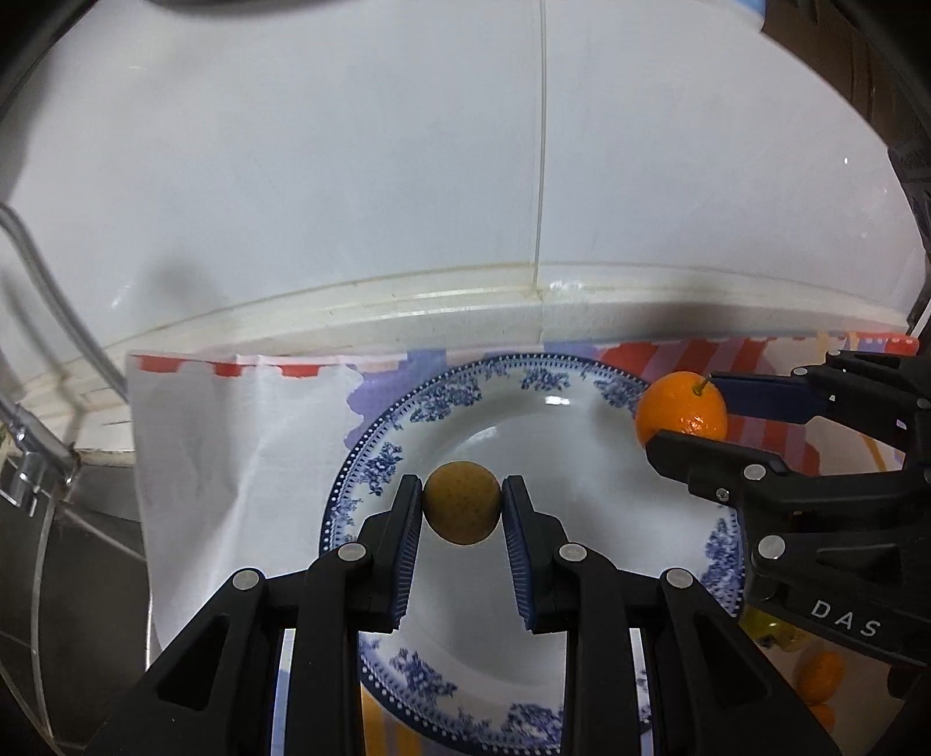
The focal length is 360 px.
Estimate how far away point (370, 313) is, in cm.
20.6
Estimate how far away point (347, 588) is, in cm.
6.6
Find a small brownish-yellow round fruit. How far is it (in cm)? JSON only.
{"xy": [462, 511], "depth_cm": 10.9}
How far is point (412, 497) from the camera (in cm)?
10.5
